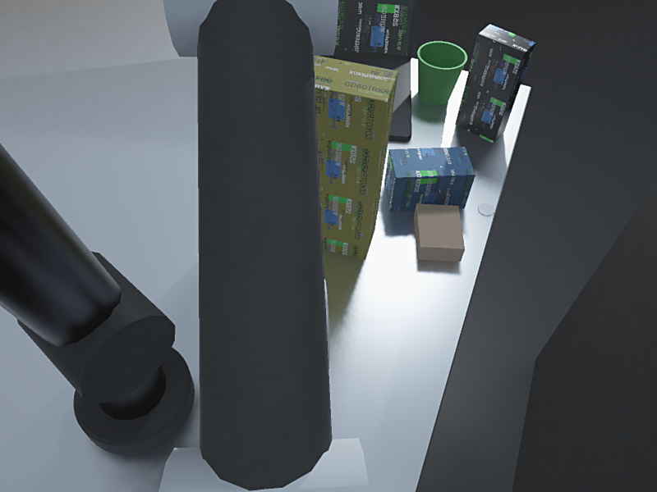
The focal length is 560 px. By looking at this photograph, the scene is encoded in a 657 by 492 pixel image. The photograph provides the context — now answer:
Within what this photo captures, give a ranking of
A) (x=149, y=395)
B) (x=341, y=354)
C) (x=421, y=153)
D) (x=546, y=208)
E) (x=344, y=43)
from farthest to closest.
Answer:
(x=546, y=208), (x=344, y=43), (x=421, y=153), (x=341, y=354), (x=149, y=395)

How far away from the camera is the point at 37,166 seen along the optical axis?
2.964 ft

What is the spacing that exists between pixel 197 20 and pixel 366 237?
49.3 centimetres

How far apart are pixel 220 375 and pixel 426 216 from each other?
1.986 ft

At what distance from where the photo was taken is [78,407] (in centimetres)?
61.9

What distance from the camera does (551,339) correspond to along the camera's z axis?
63.27 inches

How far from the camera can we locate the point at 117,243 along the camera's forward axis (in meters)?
0.810

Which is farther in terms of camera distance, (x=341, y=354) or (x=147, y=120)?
(x=147, y=120)

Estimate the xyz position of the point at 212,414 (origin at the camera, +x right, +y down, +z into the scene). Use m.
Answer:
(-0.053, 0.077, 0.258)

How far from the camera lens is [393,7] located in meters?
1.068

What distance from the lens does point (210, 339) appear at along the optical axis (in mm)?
265

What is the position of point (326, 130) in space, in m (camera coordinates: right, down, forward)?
(-0.002, -0.132, 0.644)

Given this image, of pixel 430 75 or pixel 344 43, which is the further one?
pixel 344 43

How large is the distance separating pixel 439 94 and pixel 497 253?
3.598ft

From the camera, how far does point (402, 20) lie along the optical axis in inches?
42.34

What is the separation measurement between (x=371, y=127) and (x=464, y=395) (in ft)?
4.028

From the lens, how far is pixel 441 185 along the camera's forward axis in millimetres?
828
